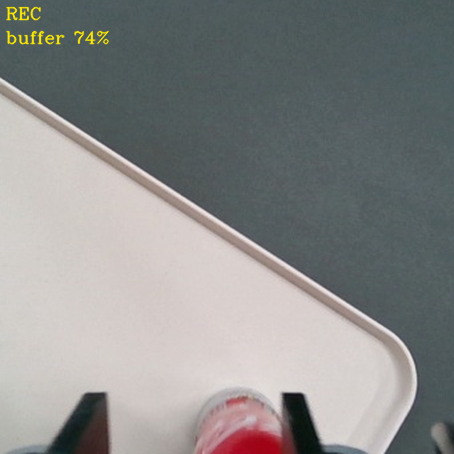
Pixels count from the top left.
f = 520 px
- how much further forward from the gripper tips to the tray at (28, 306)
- 14.8 cm
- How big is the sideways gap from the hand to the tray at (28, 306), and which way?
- left by 10.4 cm
